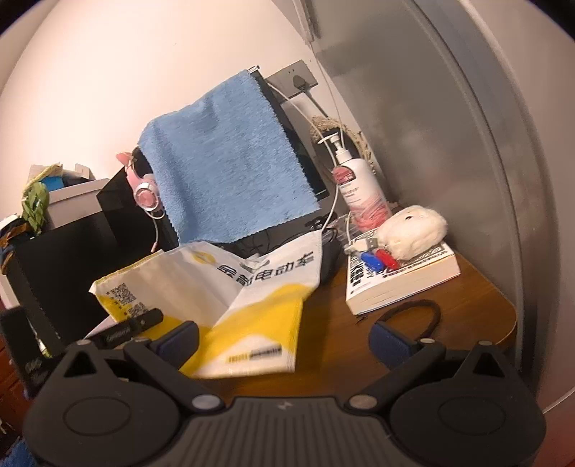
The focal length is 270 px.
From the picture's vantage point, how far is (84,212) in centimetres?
63.9

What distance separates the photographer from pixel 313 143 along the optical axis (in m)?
0.594

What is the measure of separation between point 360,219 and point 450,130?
11.86 inches

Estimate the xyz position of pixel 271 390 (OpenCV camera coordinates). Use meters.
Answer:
(-0.014, 0.123, 0.233)

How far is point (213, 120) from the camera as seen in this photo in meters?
0.531

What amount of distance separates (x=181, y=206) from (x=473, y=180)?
56.1 cm

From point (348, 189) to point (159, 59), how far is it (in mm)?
739

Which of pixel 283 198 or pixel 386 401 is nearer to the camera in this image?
pixel 386 401

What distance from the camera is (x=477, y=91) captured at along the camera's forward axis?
10.0cm

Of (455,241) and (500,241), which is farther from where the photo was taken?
(455,241)

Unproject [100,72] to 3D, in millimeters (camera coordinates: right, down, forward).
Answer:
(-694, -705, 622)

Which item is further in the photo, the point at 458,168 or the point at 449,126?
the point at 458,168

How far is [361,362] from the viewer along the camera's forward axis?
0.683 feet

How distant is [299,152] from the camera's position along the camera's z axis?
541 millimetres

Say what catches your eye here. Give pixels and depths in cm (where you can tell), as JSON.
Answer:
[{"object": "cluttered wooden bench", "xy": [478, 305], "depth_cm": 18.0}, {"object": "shopping bag", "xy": [259, 283]}]

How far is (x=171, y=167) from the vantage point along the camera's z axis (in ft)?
1.830

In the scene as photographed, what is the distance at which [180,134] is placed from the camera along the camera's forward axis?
0.537 m

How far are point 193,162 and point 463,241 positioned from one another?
554 mm
